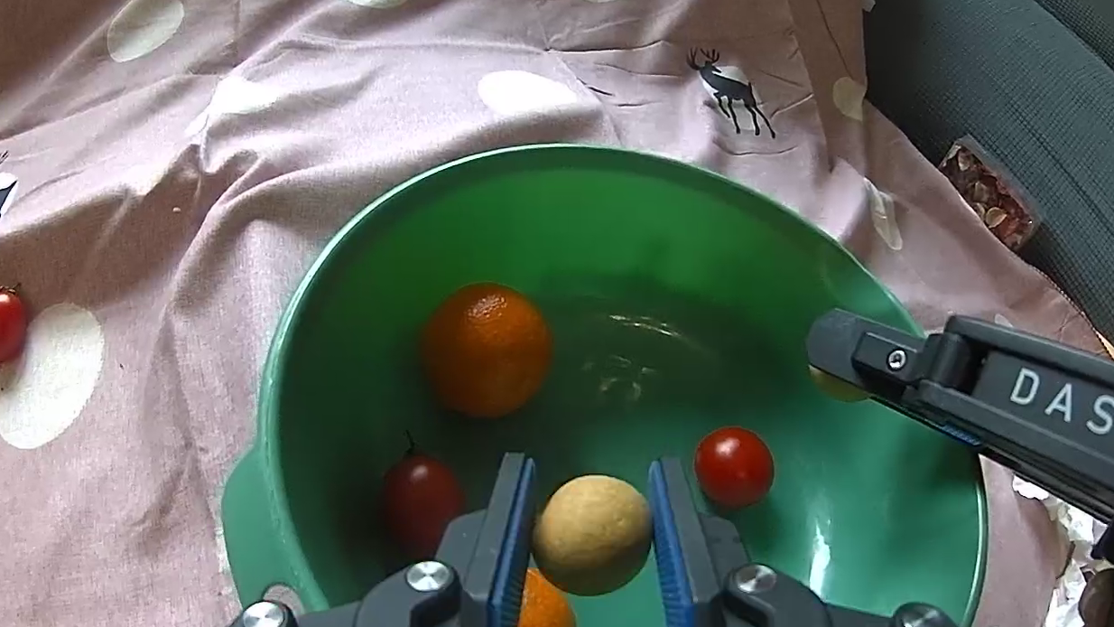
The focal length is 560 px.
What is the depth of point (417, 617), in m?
0.07
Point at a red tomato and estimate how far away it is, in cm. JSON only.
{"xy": [734, 463], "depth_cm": 18.6}
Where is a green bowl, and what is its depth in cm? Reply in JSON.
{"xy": [679, 287], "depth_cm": 23.1}
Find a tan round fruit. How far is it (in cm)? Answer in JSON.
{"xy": [594, 528], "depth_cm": 10.0}
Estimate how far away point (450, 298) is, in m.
0.18
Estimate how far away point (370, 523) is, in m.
0.14
